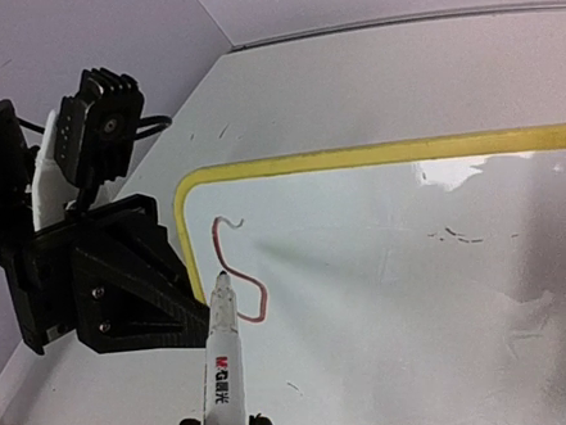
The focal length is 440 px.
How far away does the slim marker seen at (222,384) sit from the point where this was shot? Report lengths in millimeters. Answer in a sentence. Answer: From the lens, the slim marker seen at (222,384) is about 101 mm away.
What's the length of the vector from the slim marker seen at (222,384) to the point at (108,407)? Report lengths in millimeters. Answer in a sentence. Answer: The segment joining the slim marker seen at (222,384) and the point at (108,407) has a length of 348 mm.
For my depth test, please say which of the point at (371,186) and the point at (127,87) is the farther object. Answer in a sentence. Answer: In terms of distance to the camera, between the point at (371,186) and the point at (127,87) the larger belongs to the point at (127,87).
